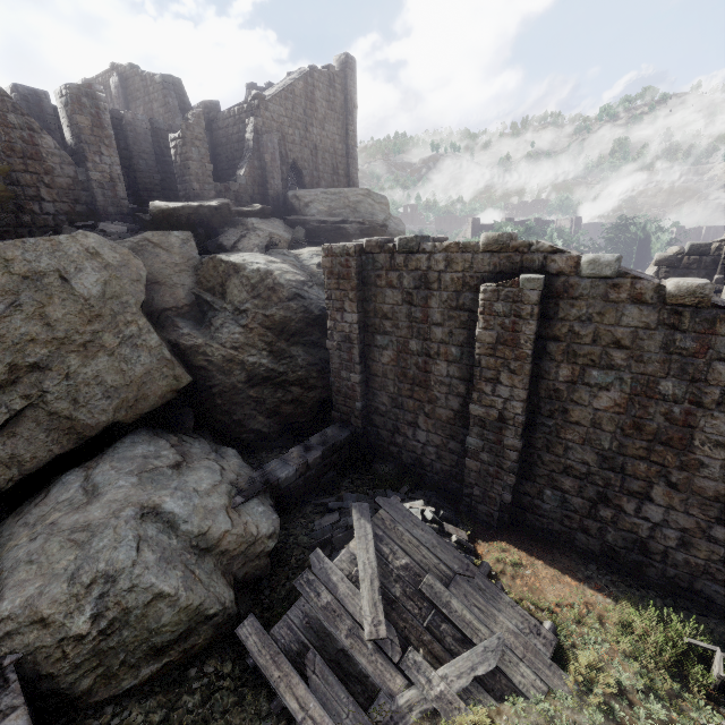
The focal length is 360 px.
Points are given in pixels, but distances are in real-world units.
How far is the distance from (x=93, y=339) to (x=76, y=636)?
7.98 m

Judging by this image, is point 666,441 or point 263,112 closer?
point 666,441

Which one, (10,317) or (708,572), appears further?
(10,317)

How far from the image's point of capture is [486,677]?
6262 millimetres

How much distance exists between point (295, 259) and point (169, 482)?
403 inches

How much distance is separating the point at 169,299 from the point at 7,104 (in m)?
8.80

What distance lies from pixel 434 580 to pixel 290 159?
2572 cm

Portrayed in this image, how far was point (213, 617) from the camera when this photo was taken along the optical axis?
6727 millimetres

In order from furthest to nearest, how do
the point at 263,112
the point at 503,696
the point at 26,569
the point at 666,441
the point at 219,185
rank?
the point at 263,112
the point at 219,185
the point at 666,441
the point at 26,569
the point at 503,696

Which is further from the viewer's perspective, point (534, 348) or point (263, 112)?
point (263, 112)

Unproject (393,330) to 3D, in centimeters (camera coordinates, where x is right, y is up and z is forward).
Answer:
(92, 96, 1073)

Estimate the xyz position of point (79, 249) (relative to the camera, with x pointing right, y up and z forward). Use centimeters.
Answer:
(-880, 351, 1128)

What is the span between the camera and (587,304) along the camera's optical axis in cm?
759

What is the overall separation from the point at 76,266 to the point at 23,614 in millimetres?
9297

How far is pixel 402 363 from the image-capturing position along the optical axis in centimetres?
1088

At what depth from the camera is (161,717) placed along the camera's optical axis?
572cm

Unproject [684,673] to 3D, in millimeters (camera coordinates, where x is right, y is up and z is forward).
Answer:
(5595, -5398, 6293)

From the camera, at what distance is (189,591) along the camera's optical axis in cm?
670

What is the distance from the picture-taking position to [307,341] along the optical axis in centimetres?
1345

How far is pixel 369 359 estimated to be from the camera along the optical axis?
459 inches

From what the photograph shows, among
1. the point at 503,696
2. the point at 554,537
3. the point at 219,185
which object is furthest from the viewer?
the point at 219,185

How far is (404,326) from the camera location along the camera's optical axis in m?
10.5

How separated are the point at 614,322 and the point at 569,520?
5.09 m
